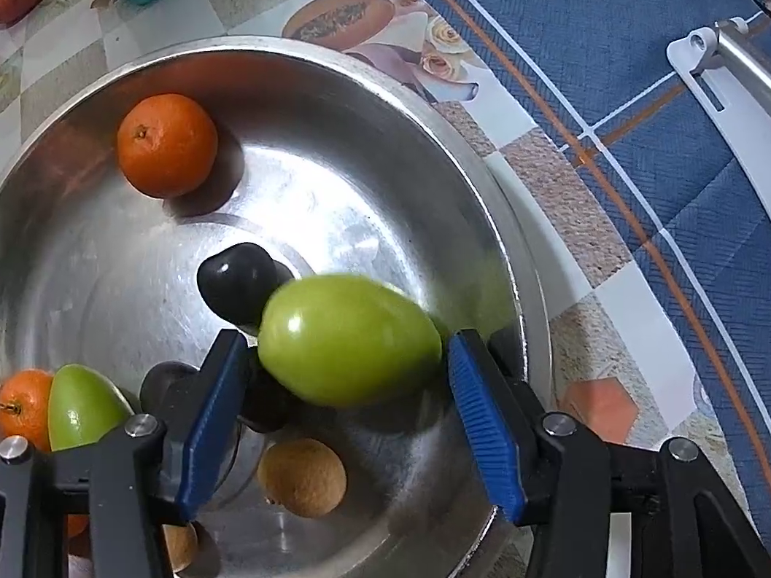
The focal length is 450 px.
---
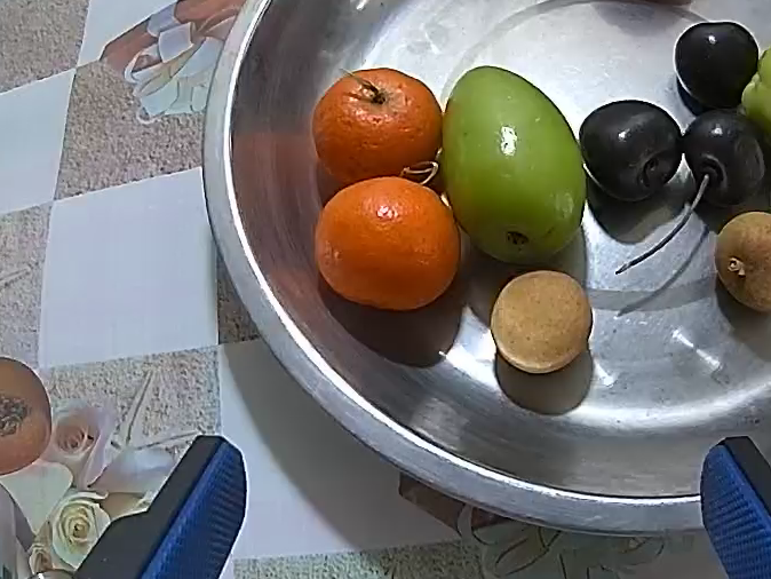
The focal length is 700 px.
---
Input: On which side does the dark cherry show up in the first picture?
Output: left
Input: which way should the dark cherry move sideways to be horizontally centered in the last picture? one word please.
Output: left
